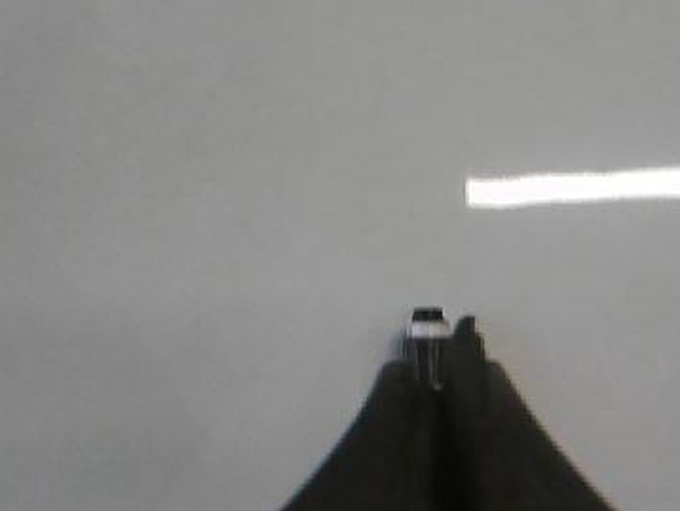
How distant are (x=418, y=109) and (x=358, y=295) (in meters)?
0.090

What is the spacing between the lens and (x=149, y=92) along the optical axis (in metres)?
0.433

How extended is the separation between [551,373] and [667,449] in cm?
6.3

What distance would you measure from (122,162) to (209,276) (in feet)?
0.212

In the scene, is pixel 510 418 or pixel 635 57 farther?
pixel 635 57

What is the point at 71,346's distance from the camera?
43.6 centimetres

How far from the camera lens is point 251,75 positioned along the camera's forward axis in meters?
0.430

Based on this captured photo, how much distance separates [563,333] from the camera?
421 mm

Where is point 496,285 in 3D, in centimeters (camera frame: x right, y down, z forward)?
(7.2, 1.4, 42.2)

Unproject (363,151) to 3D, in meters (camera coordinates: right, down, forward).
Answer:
(0.011, -0.048, 0.426)

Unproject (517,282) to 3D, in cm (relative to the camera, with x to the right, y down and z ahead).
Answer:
(8.1, 1.2, 42.2)

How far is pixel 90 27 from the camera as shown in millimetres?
435

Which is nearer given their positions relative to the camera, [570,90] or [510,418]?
[510,418]

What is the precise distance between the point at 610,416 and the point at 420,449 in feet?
1.126

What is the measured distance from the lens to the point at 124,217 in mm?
434

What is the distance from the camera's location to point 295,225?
42.9 cm

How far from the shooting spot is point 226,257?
16.97 inches

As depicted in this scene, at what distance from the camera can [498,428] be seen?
0.101 m

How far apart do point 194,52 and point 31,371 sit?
160mm

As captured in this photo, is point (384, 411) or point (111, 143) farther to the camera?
point (111, 143)

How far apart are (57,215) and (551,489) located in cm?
37.9
